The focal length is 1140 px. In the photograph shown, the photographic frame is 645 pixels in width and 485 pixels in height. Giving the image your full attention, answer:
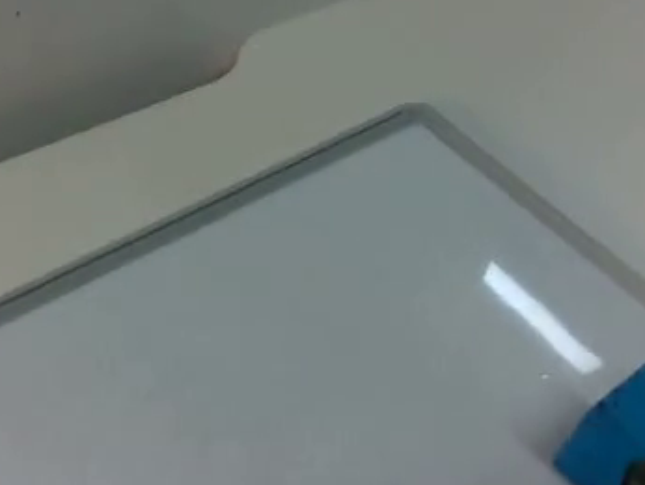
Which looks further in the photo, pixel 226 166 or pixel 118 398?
pixel 226 166

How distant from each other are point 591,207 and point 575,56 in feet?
0.518

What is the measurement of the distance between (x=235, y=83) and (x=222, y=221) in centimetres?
13.4

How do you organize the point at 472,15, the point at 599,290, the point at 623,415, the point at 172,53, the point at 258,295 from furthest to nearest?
the point at 472,15 > the point at 172,53 > the point at 599,290 > the point at 258,295 > the point at 623,415

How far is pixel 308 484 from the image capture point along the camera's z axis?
540 mm

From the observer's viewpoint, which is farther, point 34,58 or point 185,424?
point 34,58

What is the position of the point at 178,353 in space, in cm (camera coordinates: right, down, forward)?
(-7.3, 5.6, 57.6)

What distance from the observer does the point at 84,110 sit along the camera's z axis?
2.392 feet

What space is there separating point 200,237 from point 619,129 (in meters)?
0.315

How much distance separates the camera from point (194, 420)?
55.1cm

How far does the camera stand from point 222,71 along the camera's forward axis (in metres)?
0.793

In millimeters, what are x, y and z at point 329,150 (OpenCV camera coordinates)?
(4, -57, 709)

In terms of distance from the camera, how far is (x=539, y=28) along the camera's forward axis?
85.0cm

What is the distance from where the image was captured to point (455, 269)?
0.655 meters

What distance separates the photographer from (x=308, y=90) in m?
0.752

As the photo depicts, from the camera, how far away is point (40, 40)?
65.8cm

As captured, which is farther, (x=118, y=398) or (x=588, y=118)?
(x=588, y=118)

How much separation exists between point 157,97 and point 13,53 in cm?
13.6

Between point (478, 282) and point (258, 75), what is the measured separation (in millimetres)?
212

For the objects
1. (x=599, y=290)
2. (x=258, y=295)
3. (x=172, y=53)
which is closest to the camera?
(x=258, y=295)

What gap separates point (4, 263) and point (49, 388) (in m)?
0.088

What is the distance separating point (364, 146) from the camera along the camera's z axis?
0.714 meters

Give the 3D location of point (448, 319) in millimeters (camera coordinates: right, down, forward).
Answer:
(68, 42, 628)
